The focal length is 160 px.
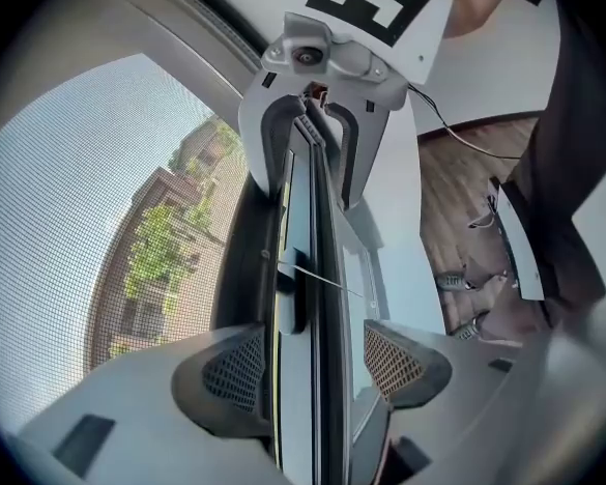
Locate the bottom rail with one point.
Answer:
(298, 418)

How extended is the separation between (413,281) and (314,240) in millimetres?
863

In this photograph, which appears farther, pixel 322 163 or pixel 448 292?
pixel 448 292

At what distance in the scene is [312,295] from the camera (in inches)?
7.28

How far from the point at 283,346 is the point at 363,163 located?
21.3 centimetres

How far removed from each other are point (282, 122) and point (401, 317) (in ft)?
3.222

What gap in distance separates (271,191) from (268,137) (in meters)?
0.047

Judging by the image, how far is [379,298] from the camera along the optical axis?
0.847m

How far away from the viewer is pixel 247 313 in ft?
0.361

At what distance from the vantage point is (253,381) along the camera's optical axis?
0.087 metres

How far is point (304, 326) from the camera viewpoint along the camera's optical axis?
0.563 feet

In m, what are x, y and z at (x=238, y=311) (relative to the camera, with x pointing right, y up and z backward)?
(-0.049, -0.051, -0.108)

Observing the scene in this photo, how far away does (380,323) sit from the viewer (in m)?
0.095

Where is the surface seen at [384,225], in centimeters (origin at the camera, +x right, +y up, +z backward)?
(42.9, 9.3, -76.4)

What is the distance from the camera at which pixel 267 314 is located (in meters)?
0.114

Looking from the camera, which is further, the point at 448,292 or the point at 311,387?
the point at 448,292

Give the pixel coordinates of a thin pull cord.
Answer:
(306, 270)

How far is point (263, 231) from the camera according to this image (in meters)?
0.139

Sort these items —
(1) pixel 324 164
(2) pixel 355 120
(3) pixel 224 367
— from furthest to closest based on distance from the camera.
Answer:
(1) pixel 324 164
(2) pixel 355 120
(3) pixel 224 367
